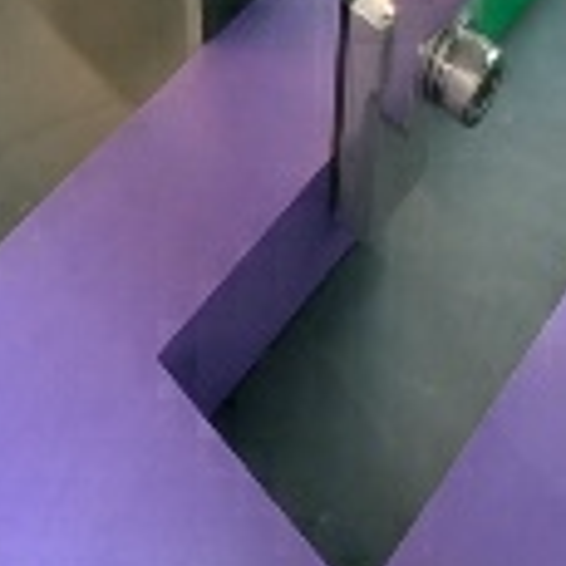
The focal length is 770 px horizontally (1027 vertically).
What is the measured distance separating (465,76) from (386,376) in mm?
47

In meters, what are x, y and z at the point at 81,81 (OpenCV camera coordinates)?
(-0.046, -0.035, 0.175)

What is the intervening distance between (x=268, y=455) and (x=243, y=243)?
30 millimetres

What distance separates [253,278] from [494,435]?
0.048 meters

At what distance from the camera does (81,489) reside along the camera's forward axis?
0.119m

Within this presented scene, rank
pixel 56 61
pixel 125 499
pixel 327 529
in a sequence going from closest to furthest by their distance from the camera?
pixel 125 499, pixel 327 529, pixel 56 61

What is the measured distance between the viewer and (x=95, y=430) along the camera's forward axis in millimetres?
123

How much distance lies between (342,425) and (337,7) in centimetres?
6.6

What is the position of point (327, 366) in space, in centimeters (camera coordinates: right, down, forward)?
(0.9, 1.2, 15.1)

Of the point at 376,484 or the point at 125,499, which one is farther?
the point at 376,484

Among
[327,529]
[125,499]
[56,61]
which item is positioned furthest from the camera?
[56,61]

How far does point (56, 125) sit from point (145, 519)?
0.081m

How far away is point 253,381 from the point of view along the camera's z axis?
14.9 centimetres

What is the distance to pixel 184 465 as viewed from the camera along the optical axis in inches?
4.74

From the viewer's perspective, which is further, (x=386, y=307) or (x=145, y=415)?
(x=386, y=307)

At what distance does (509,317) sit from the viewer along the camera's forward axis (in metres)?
0.158

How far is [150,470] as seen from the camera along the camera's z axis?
0.120 metres

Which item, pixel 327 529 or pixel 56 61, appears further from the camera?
pixel 56 61

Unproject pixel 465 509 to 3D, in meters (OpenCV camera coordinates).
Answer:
(0.028, 0.026, 0.118)

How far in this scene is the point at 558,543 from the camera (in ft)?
0.380

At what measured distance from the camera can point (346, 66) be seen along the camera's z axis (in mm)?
131

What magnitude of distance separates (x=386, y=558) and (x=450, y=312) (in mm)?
41

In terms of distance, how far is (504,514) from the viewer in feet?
0.386
